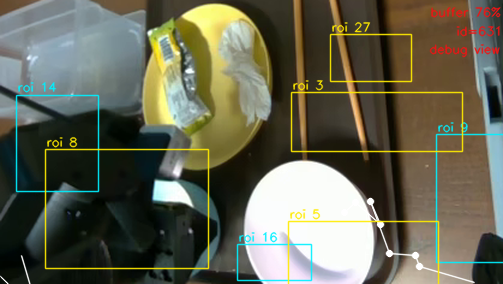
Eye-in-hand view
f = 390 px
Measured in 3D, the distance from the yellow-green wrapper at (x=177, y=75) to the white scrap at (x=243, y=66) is 8.9cm.
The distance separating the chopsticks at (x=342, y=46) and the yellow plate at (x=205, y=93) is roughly 17.1cm.
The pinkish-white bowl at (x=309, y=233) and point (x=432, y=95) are 16.4cm apart.
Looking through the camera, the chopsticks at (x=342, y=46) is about 35.1cm away.
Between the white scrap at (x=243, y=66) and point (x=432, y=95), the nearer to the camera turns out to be point (x=432, y=95).
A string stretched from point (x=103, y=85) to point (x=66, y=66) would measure 19.8cm.
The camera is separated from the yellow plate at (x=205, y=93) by 45.0cm.
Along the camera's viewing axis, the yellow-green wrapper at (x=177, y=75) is 43.8cm out.
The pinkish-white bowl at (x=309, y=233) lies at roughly 36.0cm from the camera.
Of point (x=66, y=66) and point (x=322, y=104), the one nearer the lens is point (x=322, y=104).
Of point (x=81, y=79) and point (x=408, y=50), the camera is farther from point (x=81, y=79).
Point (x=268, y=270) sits 35.2cm from the camera.
